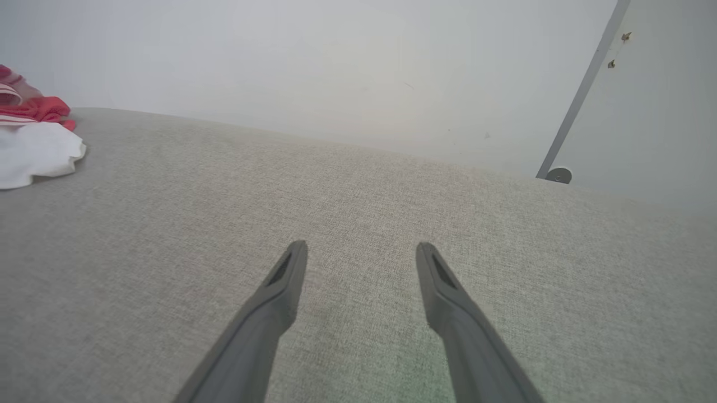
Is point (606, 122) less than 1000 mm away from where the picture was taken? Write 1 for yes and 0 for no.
1
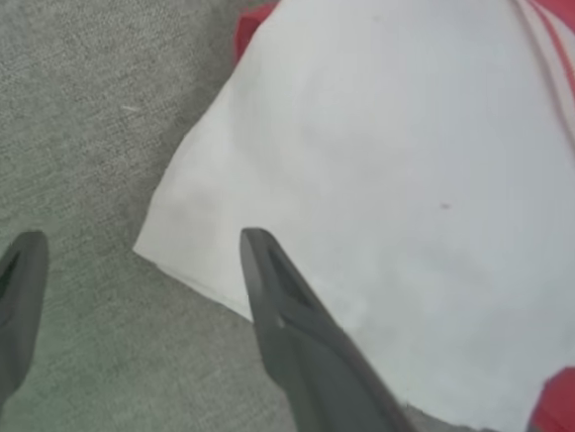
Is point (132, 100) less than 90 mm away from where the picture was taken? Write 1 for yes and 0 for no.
0
